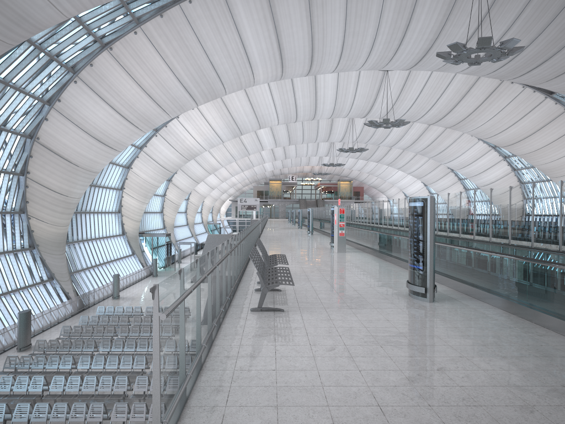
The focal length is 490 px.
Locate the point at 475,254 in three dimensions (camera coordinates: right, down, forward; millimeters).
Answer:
(3686, 815, 9327)

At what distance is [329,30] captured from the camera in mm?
28560

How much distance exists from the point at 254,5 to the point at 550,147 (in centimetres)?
3673

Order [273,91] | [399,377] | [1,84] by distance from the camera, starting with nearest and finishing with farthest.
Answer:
[399,377] → [1,84] → [273,91]

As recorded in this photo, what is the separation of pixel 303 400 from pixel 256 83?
3191 cm

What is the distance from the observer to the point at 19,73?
2245 cm

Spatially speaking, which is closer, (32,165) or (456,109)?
(32,165)

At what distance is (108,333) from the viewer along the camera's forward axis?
24071 millimetres

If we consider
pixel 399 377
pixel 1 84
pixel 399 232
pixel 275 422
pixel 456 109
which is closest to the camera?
pixel 275 422

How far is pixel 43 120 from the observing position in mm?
27162

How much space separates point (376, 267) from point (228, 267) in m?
6.28

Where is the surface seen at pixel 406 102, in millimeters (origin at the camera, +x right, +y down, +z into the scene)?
(12111, -10709, 47842)

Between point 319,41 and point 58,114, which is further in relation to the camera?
point 319,41

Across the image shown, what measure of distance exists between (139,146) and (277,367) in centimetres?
4257

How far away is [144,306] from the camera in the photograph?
33.9 m

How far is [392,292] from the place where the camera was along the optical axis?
966 centimetres

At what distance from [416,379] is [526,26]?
29.9 metres

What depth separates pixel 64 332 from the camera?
80.3 ft

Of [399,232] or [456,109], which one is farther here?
[456,109]

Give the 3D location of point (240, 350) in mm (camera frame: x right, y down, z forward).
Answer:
(-474, 1573, 5568)

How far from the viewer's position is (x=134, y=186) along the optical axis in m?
47.9

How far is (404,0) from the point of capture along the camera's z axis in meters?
27.0

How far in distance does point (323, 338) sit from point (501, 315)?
324 centimetres
